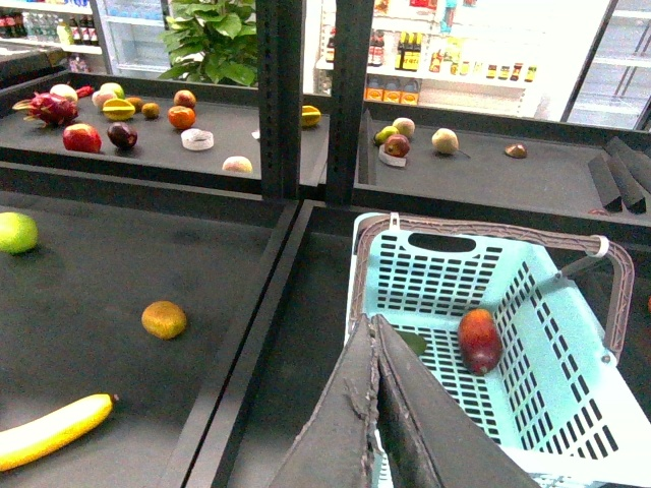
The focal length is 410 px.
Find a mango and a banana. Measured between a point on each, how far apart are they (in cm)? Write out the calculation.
Mango: at (478, 341), depth ≈ 63.3 cm
Banana: at (50, 433), depth ≈ 49.4 cm
Gap in the image plane ≈ 58.4 cm
Depth gap = 63.3 - 49.4 = 13.9 cm
Straight-line distance = √(gap in the image plane² + depth gap²) = √(58.4² + 13.9²) = 60.0 cm
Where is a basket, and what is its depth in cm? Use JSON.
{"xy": [570, 385], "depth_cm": 47.7}
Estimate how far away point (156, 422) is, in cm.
54.2
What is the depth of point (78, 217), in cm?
94.9
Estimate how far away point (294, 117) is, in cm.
84.2
